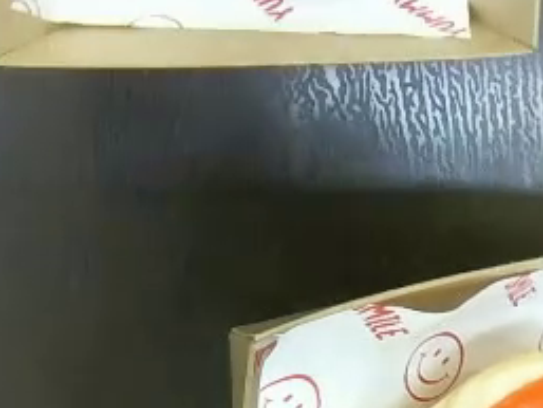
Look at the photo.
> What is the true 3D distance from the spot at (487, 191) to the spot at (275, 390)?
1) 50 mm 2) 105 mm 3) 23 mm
2
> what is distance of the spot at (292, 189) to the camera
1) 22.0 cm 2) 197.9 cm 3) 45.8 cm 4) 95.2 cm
1
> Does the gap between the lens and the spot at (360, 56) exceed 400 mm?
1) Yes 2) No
2
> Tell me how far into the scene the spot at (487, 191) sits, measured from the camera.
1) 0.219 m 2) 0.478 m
1
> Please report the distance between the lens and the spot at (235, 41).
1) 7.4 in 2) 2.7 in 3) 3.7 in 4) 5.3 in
1
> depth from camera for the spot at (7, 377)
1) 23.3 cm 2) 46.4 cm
1
